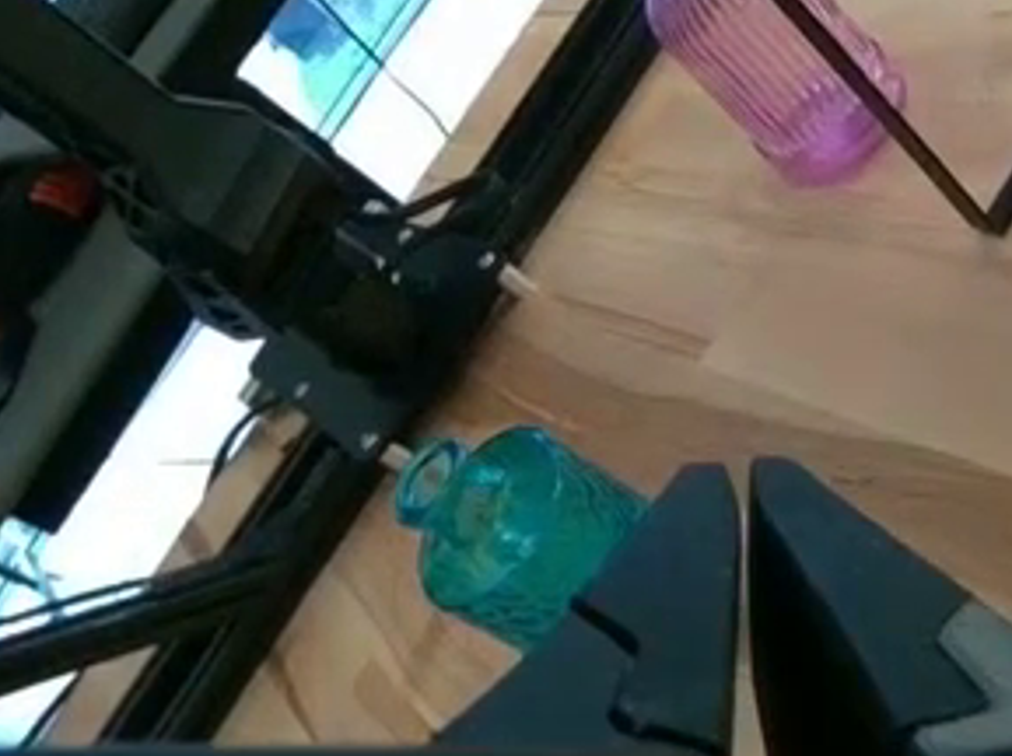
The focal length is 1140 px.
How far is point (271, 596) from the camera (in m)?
0.566
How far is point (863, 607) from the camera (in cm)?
7.4
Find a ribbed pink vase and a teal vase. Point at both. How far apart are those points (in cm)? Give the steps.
Ribbed pink vase: pixel (726, 33), depth: about 42.5 cm
Teal vase: pixel (516, 509), depth: about 34.0 cm
Difference in the image plane: about 17.8 cm
Depth difference = 42.5 - 34.0 = 8.5 cm
Distance = sqrt(difference in the image plane^2 + depth difference^2) = sqrt(17.8^2 + 8.5^2) = 19.7 cm
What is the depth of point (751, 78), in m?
0.437
